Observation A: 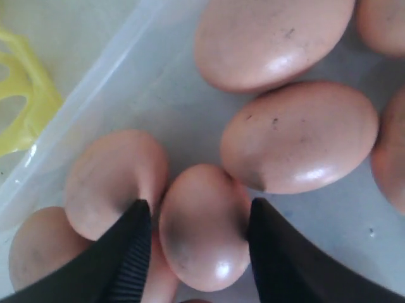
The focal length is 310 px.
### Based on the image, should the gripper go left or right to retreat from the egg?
left

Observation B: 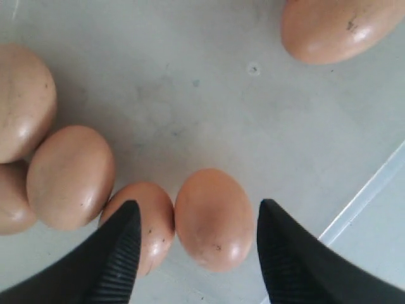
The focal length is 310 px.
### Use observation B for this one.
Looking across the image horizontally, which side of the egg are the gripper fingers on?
right

